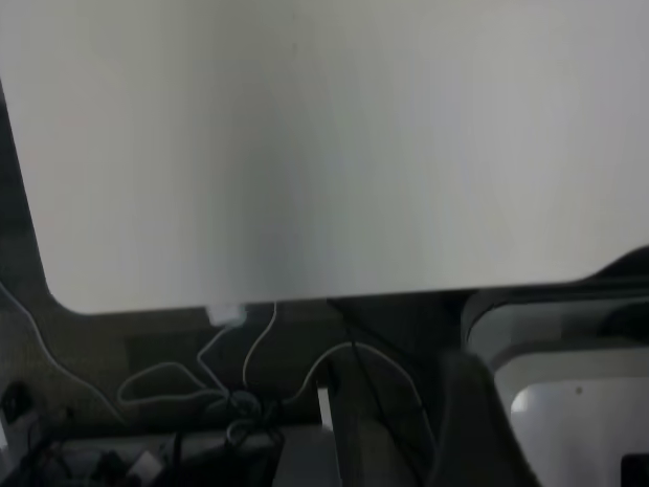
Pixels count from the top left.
### Give me the range from the camera to the spot at pixel (522, 283). Give it in cm. A rough figure will do. Reply in plain English.
From the viewpoint of this photo, the spot at pixel (522, 283) is 47 centimetres away.

### Give me the range from the camera to the spot at pixel (210, 94). Give it in cm. A rough figure will do. Reply in plain English.
From the viewpoint of this photo, the spot at pixel (210, 94) is 46 centimetres away.

### Give me the range from the camera to the spot at pixel (466, 383). Give it in cm. A rough figure will do. Reply in plain English.
From the viewpoint of this photo, the spot at pixel (466, 383) is 11 centimetres away.

### Give me the range from the camera to the spot at pixel (356, 107). Give it in cm. A rough figure will do. Reply in plain English.
From the viewpoint of this photo, the spot at pixel (356, 107) is 45 centimetres away.

### Give me the range from the camera to the spot at pixel (630, 115). Give it in cm. A rough figure will do. Reply in plain English.
From the viewpoint of this photo, the spot at pixel (630, 115) is 44 centimetres away.

### Give me the range from the camera to the spot at pixel (466, 165). Give it in cm. A rough figure will do. Reply in plain English.
From the viewpoint of this photo, the spot at pixel (466, 165) is 45 centimetres away.

### Estimate the camera's range to the spot at pixel (561, 125). Give it in cm. A rough figure will do. Reply in plain English.
Measured from the camera, the spot at pixel (561, 125) is 44 centimetres away.

